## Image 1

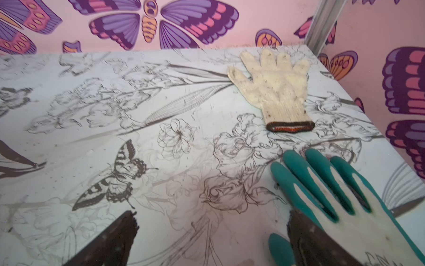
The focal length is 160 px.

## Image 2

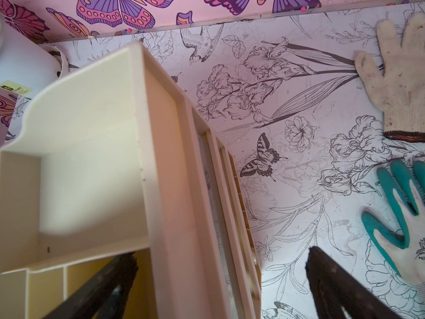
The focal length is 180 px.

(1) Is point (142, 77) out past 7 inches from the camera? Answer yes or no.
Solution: No
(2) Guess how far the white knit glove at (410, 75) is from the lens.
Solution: 11.3 inches from the camera.
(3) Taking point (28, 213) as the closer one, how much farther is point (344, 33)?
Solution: Something like 6.7 inches.
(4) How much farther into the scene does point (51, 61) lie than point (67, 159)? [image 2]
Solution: Roughly 13.4 inches.
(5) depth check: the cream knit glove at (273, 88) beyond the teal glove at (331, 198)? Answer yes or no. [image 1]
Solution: Yes
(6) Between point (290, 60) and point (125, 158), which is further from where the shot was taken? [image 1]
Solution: Point (290, 60), by depth.
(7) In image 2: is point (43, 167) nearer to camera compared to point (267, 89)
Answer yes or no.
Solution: Yes
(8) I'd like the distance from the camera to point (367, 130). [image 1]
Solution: Depth: 9.2 inches.
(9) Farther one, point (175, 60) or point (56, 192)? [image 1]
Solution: Looks like point (175, 60).
